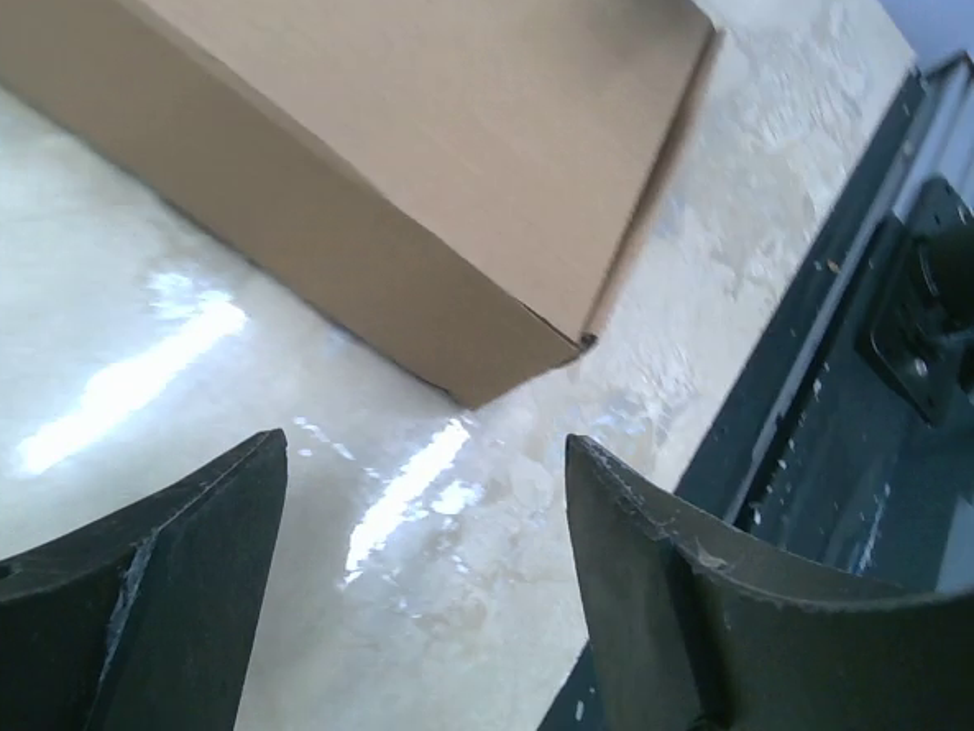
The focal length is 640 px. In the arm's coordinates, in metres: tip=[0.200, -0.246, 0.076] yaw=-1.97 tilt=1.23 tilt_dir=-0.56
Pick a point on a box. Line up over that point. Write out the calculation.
Box: pixel (421, 127)
Where the gripper would land: (342, 484)
Error right in the image ~ -0.003 m
Error up in the image ~ 0.088 m
Image right, in the arm's axes = (cos(yaw), sin(yaw)) = (cos(-1.97), sin(-1.97)) = (-0.389, -0.921)
Image up, in the arm's axes = (-sin(yaw), cos(yaw)) = (0.921, -0.389)
Move = error right * image right + error up * image up = -0.003 * (-0.389, -0.921) + 0.088 * (0.921, -0.389) = (0.082, -0.031) m
Goal = tip + move = (0.200, -0.246) + (0.082, -0.031) = (0.282, -0.277) m
Distance to move = sqrt(0.082**2 + (-0.031)**2) = 0.088 m
Already lined up (within 0.02 m)? 0.088 >= 0.02, so no
